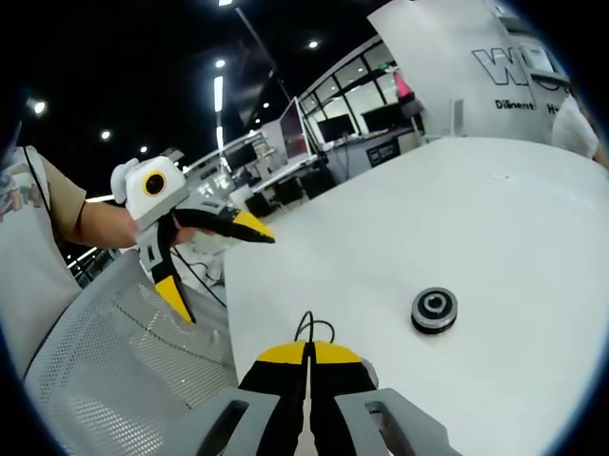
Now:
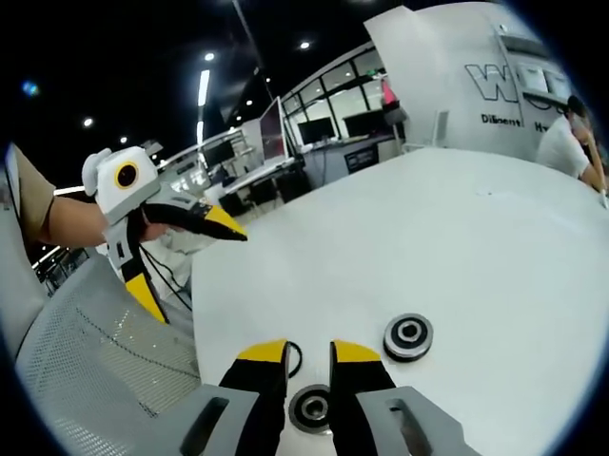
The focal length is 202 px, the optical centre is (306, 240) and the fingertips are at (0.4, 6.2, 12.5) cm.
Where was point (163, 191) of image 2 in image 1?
[192, 197]
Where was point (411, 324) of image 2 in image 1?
[436, 297]
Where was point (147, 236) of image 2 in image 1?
[178, 239]
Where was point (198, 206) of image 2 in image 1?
[226, 210]
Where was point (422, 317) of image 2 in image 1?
[446, 290]
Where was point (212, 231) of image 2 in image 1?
[241, 234]
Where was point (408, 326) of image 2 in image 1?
[434, 298]
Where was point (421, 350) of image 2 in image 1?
[447, 320]
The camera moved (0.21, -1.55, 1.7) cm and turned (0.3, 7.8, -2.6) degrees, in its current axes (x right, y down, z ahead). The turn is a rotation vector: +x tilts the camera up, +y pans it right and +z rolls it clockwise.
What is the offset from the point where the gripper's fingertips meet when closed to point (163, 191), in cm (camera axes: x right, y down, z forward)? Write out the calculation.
In image 1: (192, 197)
Lens distortion: too large to triangulate
Depth by eye ≈ 18.5 cm
Right of the camera ≈ -16.6 cm
Down from the camera ≈ -5.8 cm
From the fingertips = (right, down, depth) - fingertips = (-16.6, -5.8, 18.5) - (0.4, 6.2, 12.5) = (-17.0, -12.0, 6.0) cm
Is that point where the fingertips would close? no
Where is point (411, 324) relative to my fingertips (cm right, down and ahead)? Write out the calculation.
In image 1: (436, 297)
Lens distortion: too large to triangulate
Depth by eye ≈ 14.0 cm
Right of the camera ≈ 8.6 cm
Down from the camera ≈ 6.9 cm
From the fingertips = (right, down, depth) - fingertips = (8.6, 6.9, 14.0) - (0.4, 6.2, 12.5) = (8.2, 0.7, 1.5) cm
Is that point where the fingertips would close? no
